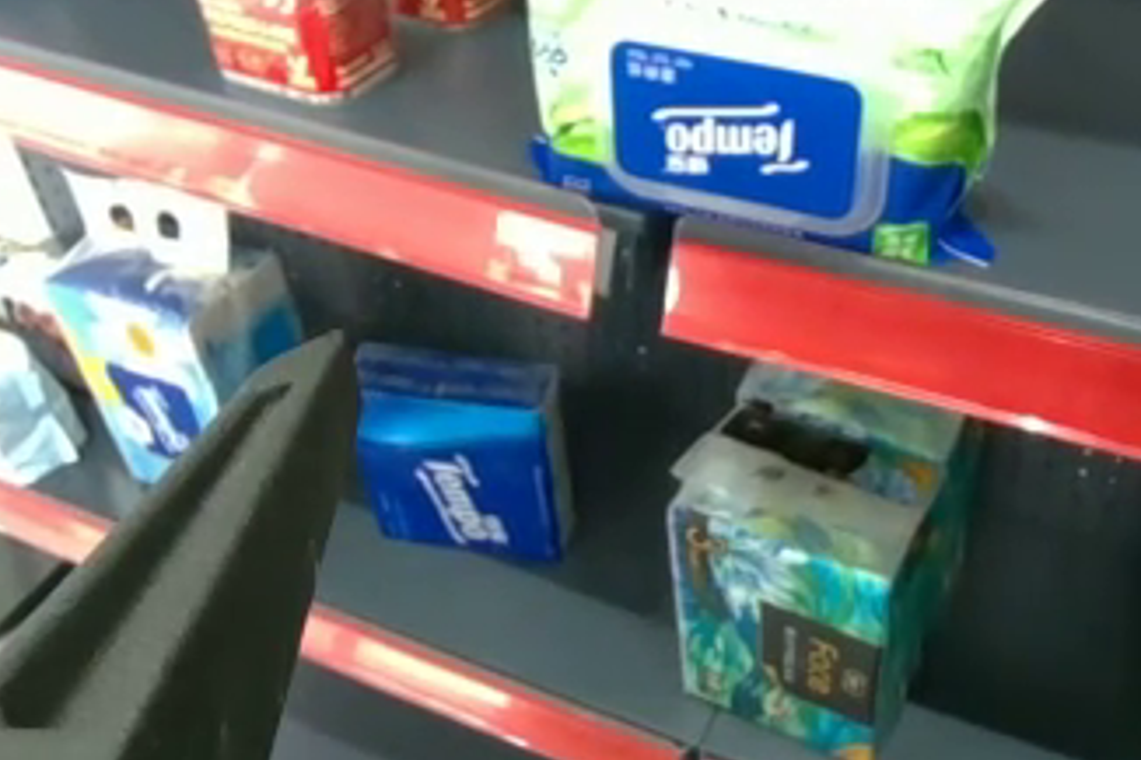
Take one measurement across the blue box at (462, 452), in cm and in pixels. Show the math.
Real span ≈ 13.2 cm
Endpoints: (451, 545), (475, 358)
Apparent span = √((475 - 451)² + (545 - 358)²) = 189 px
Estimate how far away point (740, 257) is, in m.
0.44
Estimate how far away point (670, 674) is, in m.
0.73
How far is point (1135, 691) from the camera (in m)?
0.74
